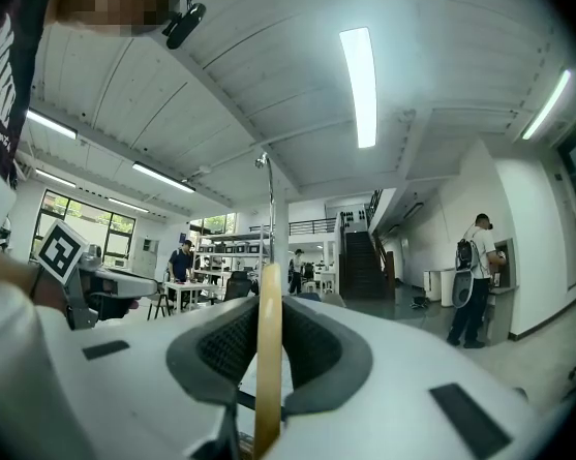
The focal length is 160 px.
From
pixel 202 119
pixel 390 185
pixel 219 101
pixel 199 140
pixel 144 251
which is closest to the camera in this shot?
pixel 219 101

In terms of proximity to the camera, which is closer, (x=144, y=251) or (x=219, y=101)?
(x=219, y=101)

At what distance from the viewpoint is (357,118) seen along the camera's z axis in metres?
1.121

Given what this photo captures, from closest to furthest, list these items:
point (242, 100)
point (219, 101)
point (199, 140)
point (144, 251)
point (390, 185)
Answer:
point (219, 101)
point (242, 100)
point (199, 140)
point (390, 185)
point (144, 251)

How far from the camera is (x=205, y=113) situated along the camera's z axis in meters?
1.324

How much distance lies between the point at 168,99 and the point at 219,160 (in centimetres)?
119.4

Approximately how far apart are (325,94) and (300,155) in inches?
39.81

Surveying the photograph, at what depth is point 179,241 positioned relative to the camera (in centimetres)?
505.6

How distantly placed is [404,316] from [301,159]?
3186 millimetres

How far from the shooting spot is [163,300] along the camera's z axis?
198.4cm

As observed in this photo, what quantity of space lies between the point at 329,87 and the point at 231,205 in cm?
326.5

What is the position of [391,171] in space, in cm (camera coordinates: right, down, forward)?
(187.7, -102.4, 244.6)

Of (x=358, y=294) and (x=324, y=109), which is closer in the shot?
(x=324, y=109)

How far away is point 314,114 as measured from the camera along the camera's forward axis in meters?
1.456

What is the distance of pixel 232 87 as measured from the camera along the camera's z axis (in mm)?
1084

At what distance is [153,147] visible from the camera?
1660 mm

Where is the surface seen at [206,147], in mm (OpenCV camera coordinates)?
(-1157, -1187, 1868)

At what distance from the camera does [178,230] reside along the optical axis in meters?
5.094

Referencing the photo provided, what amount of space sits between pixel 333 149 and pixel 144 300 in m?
5.213

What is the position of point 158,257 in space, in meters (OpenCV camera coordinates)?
(-4.508, 1.059, 4.392)

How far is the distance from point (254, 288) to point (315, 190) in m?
2.127

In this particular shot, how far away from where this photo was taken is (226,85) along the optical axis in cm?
105.1

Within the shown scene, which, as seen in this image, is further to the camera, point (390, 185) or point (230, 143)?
point (390, 185)
